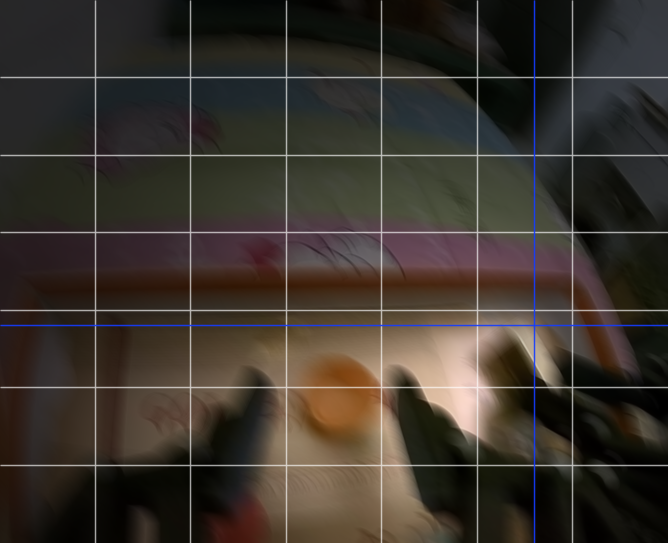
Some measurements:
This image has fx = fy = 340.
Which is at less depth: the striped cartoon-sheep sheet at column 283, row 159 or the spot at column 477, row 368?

the spot at column 477, row 368

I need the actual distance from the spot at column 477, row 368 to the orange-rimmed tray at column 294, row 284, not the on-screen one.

4.0 in

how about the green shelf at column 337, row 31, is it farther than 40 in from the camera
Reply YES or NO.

NO

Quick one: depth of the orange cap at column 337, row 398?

5.0 in

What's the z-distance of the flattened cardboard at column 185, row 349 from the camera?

5.1 in

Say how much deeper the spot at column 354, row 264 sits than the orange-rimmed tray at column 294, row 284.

1.8 in

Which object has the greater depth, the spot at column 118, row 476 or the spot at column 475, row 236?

the spot at column 475, row 236

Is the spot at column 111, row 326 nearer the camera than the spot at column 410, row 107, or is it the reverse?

the spot at column 111, row 326

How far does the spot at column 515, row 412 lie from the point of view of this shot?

5.7 in

